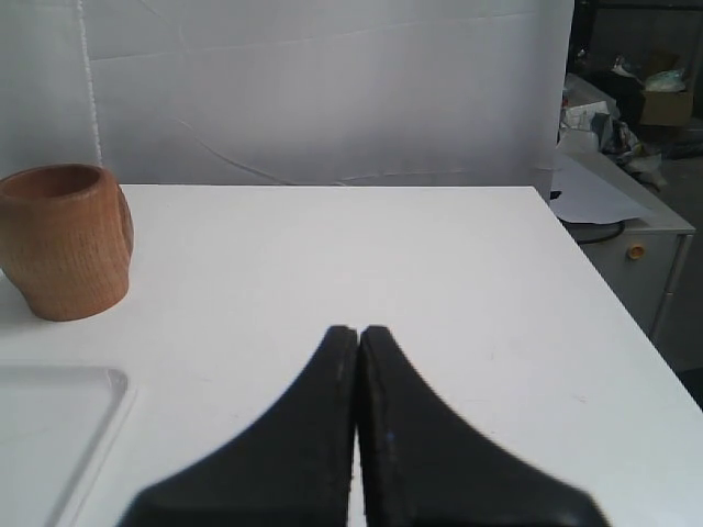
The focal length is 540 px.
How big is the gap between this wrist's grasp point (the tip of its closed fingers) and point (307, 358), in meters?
0.304

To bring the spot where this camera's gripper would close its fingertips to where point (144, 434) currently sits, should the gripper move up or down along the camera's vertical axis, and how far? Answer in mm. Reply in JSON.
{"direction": "down", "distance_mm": 91}

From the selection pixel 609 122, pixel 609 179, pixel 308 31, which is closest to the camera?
pixel 308 31

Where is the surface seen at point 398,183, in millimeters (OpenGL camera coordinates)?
(72, 89, -836)

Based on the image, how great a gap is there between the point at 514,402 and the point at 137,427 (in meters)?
0.254

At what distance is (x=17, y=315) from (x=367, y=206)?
374 millimetres

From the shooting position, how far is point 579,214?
891 mm

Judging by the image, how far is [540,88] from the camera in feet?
2.502

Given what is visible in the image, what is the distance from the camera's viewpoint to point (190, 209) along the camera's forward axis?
64.9cm

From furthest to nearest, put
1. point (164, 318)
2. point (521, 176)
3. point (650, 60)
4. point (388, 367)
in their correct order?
point (650, 60) > point (521, 176) > point (164, 318) > point (388, 367)

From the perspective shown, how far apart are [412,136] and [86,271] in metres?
0.502

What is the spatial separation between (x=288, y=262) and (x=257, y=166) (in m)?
0.315

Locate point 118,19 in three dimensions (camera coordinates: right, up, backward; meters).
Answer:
(-0.306, 0.291, -0.714)

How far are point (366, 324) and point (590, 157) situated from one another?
887 millimetres

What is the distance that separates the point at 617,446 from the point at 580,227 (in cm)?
58.8

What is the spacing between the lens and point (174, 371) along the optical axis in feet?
1.322

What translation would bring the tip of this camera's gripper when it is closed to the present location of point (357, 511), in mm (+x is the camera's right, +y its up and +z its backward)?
(2, -118, -187)

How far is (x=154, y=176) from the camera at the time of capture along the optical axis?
0.819 meters

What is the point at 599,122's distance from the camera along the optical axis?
2.475 meters

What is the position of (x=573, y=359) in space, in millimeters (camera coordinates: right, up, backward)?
(170, -91, -419)

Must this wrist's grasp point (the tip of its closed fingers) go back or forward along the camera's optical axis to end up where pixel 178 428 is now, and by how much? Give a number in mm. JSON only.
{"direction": "forward", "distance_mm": 236}

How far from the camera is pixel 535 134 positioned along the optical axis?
794mm

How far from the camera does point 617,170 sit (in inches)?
43.20

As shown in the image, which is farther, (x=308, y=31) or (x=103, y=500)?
(x=308, y=31)

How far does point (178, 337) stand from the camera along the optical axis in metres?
0.439

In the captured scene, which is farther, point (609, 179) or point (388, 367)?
point (609, 179)

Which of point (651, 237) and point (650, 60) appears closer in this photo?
point (651, 237)
